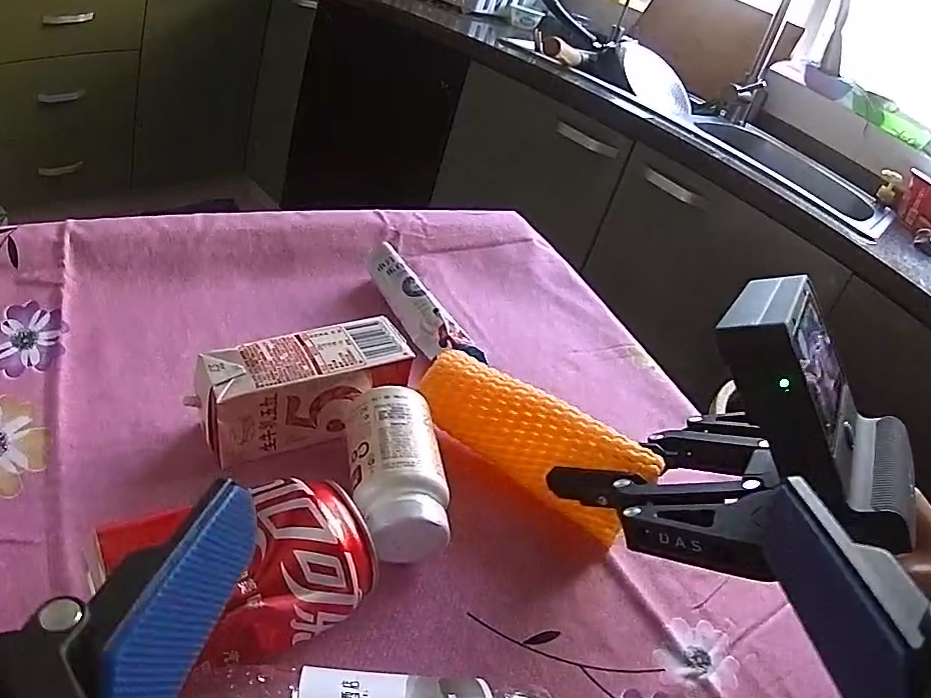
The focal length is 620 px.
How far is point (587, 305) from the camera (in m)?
0.537
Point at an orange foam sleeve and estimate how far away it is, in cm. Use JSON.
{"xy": [522, 428], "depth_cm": 32.5}
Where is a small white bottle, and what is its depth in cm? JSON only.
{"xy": [399, 482], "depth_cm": 26.9}
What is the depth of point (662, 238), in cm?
97.4
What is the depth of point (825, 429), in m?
0.207
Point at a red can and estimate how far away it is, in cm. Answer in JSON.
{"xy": [310, 568], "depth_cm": 20.4}
